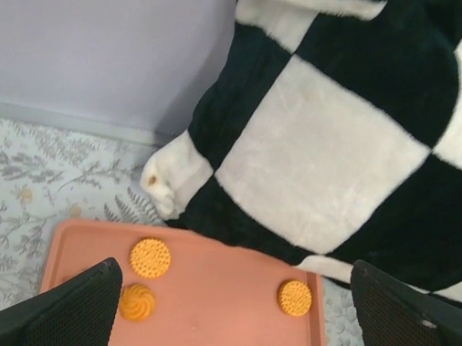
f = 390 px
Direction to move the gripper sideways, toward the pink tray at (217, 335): left.
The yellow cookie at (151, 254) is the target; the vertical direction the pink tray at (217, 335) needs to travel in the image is up.
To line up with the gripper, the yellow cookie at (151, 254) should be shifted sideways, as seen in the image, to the right.
